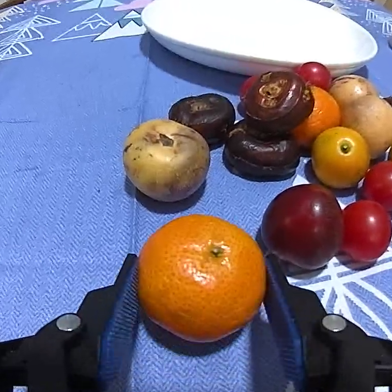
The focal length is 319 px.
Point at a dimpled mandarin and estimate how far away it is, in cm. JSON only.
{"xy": [202, 278], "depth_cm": 9.5}
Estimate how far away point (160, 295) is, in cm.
9.6
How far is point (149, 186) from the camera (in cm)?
15.7
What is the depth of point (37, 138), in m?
0.21
